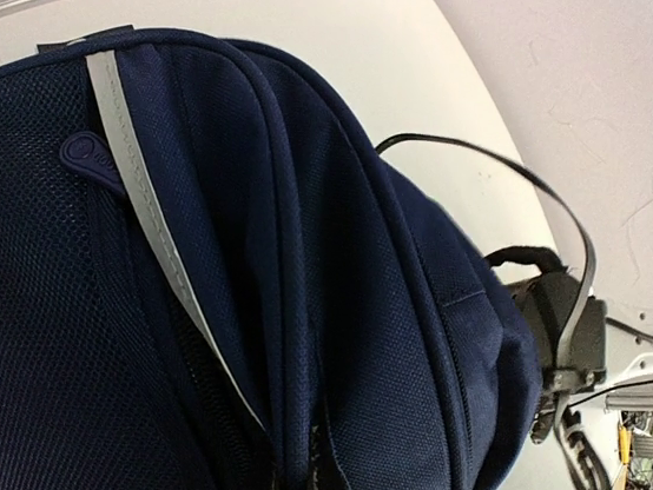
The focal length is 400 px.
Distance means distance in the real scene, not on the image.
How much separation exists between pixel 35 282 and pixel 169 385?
0.059 meters

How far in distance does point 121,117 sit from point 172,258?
5.1 centimetres

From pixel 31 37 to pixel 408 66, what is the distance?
51.9 cm

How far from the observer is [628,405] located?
2.225ft

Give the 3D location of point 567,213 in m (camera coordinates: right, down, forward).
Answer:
(0.465, -0.059, 0.680)

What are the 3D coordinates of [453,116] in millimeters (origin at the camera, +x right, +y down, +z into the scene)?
(206, -206, 604)

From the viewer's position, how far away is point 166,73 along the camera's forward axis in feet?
0.389

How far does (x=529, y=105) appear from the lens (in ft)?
2.160

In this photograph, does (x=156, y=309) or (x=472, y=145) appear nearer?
(x=156, y=309)

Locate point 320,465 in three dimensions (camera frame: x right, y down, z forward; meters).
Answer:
(-0.001, 0.046, 0.075)

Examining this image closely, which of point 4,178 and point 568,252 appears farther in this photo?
point 568,252

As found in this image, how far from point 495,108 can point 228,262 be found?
71.6 cm

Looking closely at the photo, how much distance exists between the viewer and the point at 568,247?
0.707m

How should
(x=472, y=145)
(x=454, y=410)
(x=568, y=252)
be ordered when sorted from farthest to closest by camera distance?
(x=568, y=252), (x=472, y=145), (x=454, y=410)

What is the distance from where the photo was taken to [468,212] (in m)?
0.571

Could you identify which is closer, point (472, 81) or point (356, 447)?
point (356, 447)

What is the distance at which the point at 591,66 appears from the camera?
53.6cm

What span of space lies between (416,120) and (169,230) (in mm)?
511

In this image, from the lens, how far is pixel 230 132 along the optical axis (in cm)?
11.3

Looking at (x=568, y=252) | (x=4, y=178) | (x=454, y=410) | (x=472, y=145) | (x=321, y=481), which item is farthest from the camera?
(x=568, y=252)

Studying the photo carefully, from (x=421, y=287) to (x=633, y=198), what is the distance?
709mm

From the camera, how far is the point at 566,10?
51.9cm

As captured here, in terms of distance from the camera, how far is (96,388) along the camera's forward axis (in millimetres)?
107
